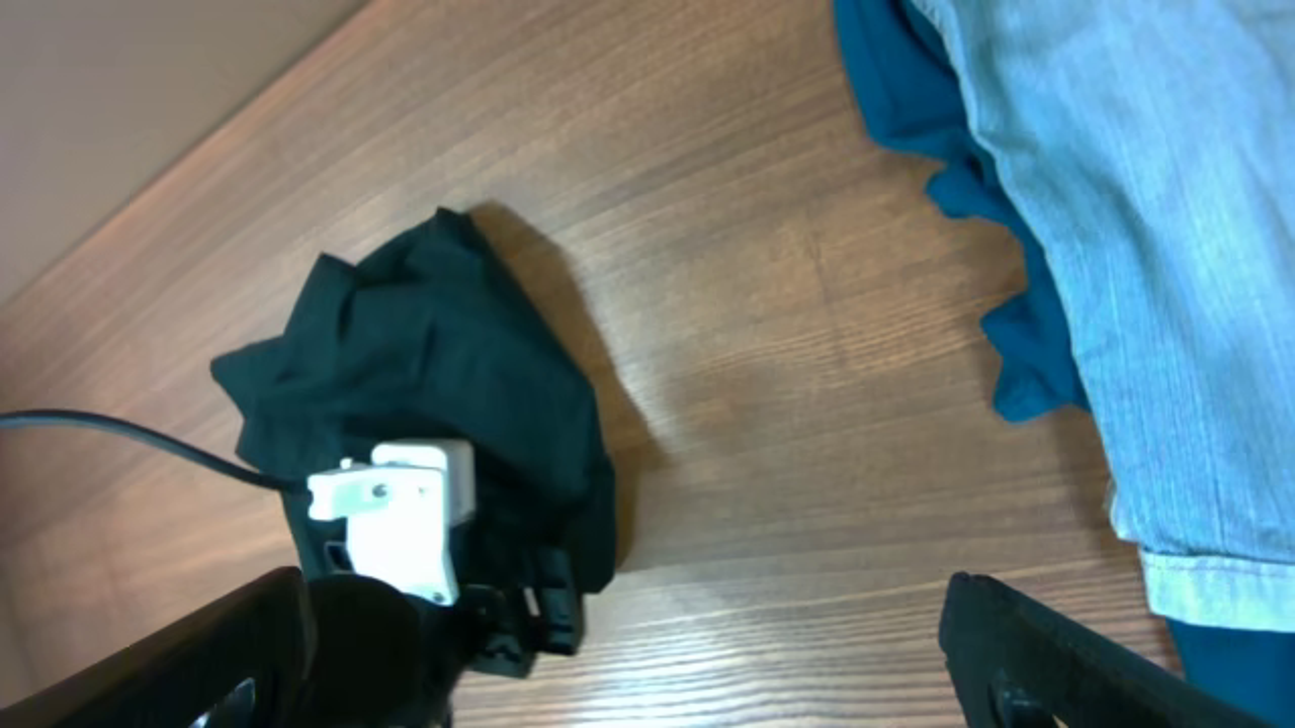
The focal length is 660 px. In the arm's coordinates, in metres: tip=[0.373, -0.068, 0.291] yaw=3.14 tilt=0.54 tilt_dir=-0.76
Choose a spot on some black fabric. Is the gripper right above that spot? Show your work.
Black fabric: pixel (415, 352)
Spot straight below the gripper: (855, 392)
Gap right in the picture ~ -0.275 m
Gap up in the picture ~ 0.018 m
Picture right, in the arm's axes = (cos(yaw), sin(yaw)) = (cos(3.14), sin(3.14)) = (-1.000, 0.002)
Picture up, in the arm's axes = (-sin(yaw), cos(yaw)) = (-0.002, -1.000)
Move = gap right * picture right + gap up * picture up = -0.275 * (-1.000, 0.002) + 0.018 * (-0.002, -1.000) = (0.275, -0.019) m
Target = tip + move = (0.373, -0.068) + (0.275, -0.019) = (0.648, -0.087) m
Length of the move = sqrt(0.275**2 + (-0.019)**2) = 0.276 m
Lined up (within 0.02 m)? 0.276 >= 0.02, so no
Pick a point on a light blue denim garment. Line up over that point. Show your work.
Light blue denim garment: pixel (1130, 94)
Spot straight below the gripper: (855, 392)
Gap right in the picture ~ 0.109 m
Gap up in the picture ~ 0.133 m
Picture right, in the arm's axes = (cos(yaw), sin(yaw)) = (cos(3.14), sin(3.14)) = (-1.000, 0.002)
Picture up, in the arm's axes = (-sin(yaw), cos(yaw)) = (-0.002, -1.000)
Move = gap right * picture right + gap up * picture up = 0.109 * (-1.000, 0.002) + 0.133 * (-0.002, -1.000) = (-0.109, -0.133) m
Target = tip + move = (0.373, -0.068) + (-0.109, -0.133) = (0.264, -0.201) m
Length of the move = sqrt((-0.109)**2 + (-0.133)**2) = 0.172 m
Lined up to begin with (within 0.02 m)? 0.172 >= 0.02, so no
